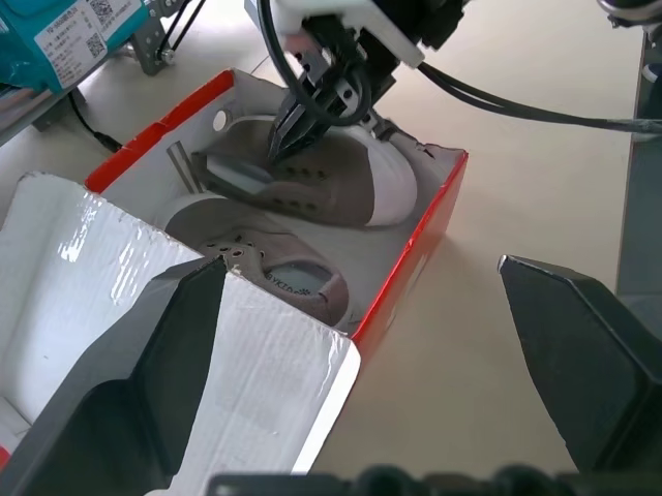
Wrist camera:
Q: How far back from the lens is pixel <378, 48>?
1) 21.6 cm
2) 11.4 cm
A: 1)
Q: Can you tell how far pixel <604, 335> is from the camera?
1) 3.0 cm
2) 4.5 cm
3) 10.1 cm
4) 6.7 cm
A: 4)
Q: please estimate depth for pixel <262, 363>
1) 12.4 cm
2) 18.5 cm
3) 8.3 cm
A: 2)
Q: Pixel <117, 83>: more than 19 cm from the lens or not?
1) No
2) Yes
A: 2)
